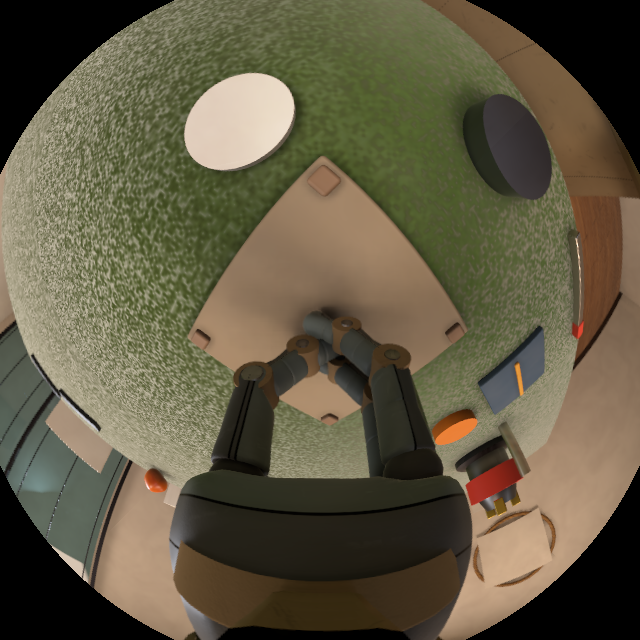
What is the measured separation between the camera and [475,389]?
167 millimetres

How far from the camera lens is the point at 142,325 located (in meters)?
0.133

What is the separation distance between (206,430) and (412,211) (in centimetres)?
29.2

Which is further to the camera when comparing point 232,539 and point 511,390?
point 511,390

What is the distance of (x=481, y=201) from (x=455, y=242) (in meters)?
0.033

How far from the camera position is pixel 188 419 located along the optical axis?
0.200 meters

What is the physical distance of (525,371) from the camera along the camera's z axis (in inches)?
5.82

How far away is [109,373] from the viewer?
17.3 centimetres

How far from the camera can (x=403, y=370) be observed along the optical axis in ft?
0.223

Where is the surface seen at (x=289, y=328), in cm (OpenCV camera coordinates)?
(-1.8, 0.5, 12.2)

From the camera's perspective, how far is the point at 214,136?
2.69 inches

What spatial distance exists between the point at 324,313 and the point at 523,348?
0.633ft

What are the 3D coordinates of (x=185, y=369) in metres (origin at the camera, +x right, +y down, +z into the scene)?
(-0.117, 0.043, 0.155)

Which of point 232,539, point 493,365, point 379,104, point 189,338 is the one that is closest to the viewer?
point 232,539

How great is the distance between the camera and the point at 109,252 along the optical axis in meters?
0.100

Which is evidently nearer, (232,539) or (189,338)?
(232,539)

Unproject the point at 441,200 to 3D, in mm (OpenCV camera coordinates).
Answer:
(66, -65, 89)

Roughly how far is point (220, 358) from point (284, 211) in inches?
4.13

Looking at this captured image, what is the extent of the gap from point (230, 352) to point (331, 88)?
0.169m

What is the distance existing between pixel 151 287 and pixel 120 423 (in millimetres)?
401

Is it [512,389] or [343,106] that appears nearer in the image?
[343,106]

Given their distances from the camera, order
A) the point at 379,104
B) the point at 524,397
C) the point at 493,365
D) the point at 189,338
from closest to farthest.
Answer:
1. the point at 379,104
2. the point at 189,338
3. the point at 493,365
4. the point at 524,397

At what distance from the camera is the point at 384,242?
0.315 ft
